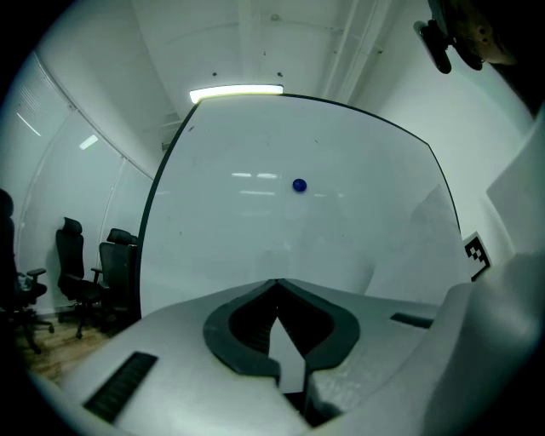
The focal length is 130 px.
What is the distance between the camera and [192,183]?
0.843 ft

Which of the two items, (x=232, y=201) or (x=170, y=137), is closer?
(x=232, y=201)

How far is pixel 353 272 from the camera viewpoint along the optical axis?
21.8 centimetres

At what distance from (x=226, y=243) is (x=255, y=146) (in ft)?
0.768

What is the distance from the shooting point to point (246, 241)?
228mm

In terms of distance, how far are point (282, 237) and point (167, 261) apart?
0.239m

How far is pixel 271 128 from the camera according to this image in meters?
0.310

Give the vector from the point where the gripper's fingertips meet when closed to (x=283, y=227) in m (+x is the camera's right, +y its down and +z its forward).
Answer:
(0.009, -0.034, 0.128)

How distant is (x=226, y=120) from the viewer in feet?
1.039

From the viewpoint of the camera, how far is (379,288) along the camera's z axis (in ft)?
0.686

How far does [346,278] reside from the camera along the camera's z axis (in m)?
0.215

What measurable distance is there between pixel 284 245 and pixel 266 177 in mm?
146

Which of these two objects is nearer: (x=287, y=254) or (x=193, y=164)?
(x=287, y=254)

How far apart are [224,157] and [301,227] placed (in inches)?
9.32

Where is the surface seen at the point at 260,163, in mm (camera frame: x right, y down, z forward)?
(-31, -123, 275)

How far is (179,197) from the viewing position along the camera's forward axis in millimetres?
247

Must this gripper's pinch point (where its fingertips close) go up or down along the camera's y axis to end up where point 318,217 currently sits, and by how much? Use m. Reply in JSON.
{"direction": "up", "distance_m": 0.054}

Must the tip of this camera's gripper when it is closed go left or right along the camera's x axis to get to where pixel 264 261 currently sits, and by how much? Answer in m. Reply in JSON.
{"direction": "left", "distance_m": 0.025}

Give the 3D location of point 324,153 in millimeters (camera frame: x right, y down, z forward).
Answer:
(126, -161, 293)

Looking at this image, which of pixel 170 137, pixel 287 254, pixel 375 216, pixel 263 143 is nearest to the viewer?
pixel 287 254

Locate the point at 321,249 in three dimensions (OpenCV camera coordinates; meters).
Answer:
(0.089, 0.059, 0.229)

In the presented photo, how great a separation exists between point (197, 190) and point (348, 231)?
0.329 m

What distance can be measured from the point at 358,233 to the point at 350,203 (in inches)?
2.64

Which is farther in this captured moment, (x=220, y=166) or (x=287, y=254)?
(x=220, y=166)

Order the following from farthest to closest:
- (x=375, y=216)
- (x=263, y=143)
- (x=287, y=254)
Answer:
(x=263, y=143) > (x=375, y=216) > (x=287, y=254)

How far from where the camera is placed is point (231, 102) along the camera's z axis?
34.7cm

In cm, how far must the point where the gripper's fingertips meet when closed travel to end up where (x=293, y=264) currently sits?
11.7
